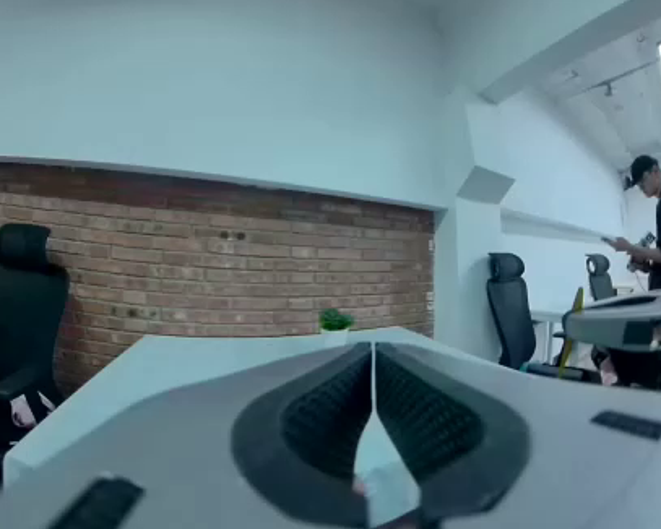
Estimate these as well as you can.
[request] Tell me the distance from the viewpoint to the spot at 301,99. Reply in plain English.
[reply] About 0.987 m from the camera.
[request] Camera distance of the spot at 406,333? Reply in plain English.
[reply] 1.130 m from the camera.
[request] camera to the spot at 504,218 longer than camera to the spot at 283,338?
[reply] Yes
